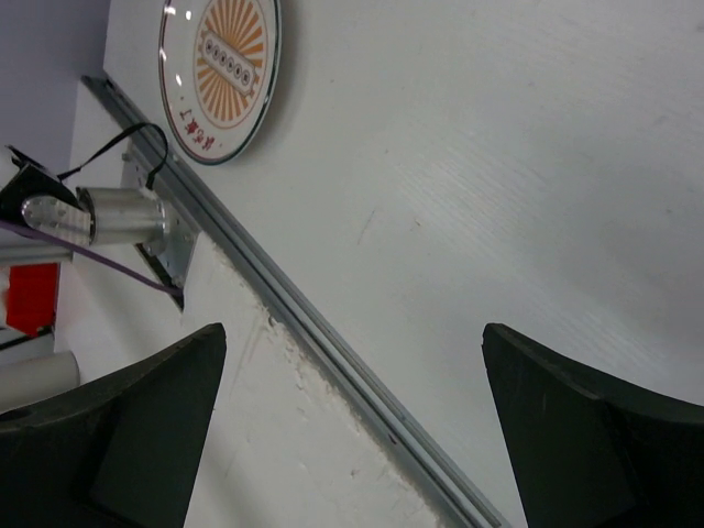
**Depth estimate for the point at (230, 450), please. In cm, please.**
It's roughly 47.3 centimetres from the lens.

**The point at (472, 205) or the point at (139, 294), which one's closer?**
Going with the point at (472, 205).

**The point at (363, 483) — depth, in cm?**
It's 33.6 centimetres away.

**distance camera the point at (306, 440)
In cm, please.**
Close to 37.9 centimetres.

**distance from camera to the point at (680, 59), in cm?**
Around 18.3 centimetres.

